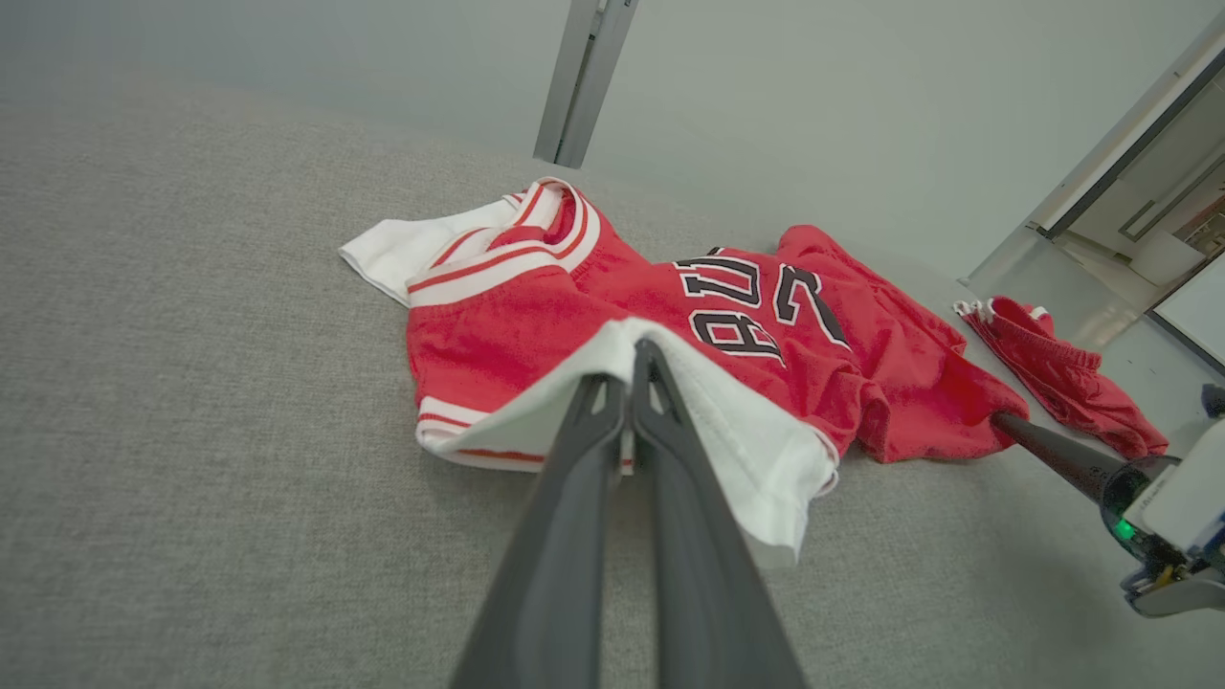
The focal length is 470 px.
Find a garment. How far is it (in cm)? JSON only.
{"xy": [1082, 398], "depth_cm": 37.6}
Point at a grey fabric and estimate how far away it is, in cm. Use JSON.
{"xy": [249, 548], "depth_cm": 13.3}
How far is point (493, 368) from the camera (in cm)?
19.3
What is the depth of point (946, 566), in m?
0.226
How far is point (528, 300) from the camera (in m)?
0.192
